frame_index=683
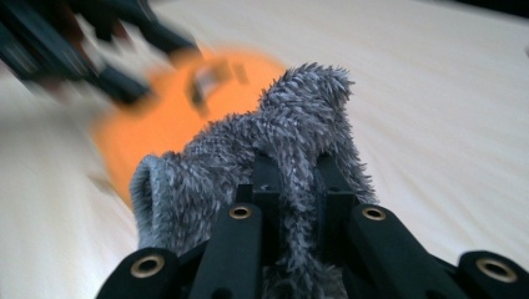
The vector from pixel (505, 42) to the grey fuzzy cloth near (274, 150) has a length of 36.4 centimetres.
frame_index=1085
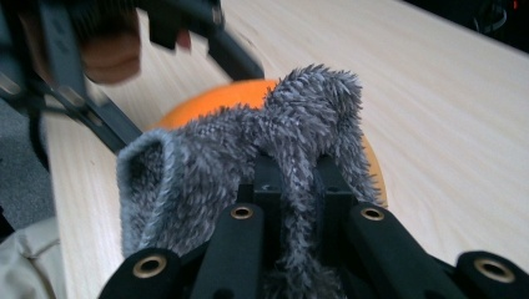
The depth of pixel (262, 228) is 6.3 centimetres.
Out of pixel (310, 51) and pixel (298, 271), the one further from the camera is pixel (310, 51).
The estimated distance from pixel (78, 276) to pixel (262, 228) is 17.9 centimetres.
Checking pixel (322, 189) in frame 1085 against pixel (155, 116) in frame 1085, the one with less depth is pixel (322, 189) in frame 1085.
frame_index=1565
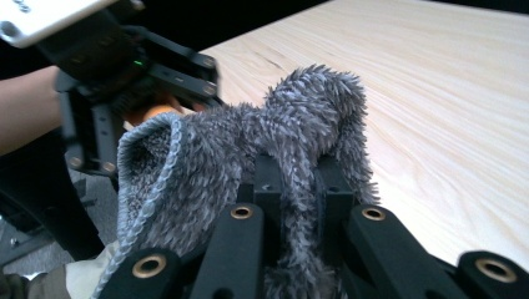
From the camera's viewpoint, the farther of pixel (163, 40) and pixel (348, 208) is pixel (163, 40).
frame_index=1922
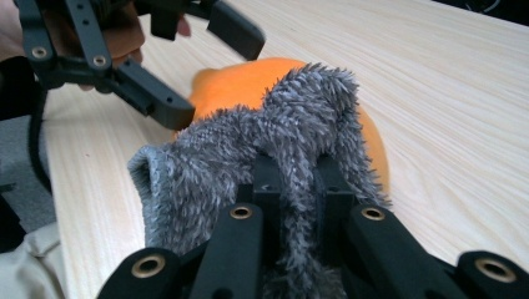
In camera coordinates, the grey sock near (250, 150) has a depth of 9.8 centimetres.
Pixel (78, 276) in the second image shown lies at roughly 17.7 centimetres from the camera.
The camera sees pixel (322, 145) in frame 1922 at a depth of 9.3 centimetres.
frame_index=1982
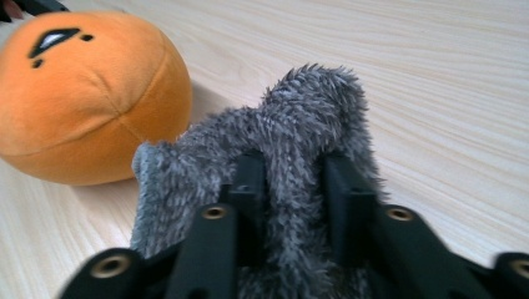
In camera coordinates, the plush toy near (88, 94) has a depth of 14.1 centimetres.
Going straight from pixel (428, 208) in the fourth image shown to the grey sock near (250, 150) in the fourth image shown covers 16.1 centimetres.
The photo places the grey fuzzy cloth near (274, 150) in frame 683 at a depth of 9.1 centimetres.
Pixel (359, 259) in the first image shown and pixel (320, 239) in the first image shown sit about 1.4 centimetres from each other.
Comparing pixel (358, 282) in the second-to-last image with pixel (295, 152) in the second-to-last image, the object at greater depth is pixel (295, 152) in the second-to-last image.
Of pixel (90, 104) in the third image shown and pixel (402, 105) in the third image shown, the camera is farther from pixel (402, 105) in the third image shown.
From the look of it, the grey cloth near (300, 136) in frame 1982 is 9.4 centimetres from the camera.
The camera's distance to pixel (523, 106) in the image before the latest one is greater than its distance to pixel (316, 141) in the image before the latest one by 17.0 centimetres.
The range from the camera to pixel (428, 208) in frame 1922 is 19.3 centimetres.
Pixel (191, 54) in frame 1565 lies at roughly 19.2 centimetres from the camera.
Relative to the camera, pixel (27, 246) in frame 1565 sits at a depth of 121.3 centimetres.
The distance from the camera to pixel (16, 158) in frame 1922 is 126.8 centimetres.
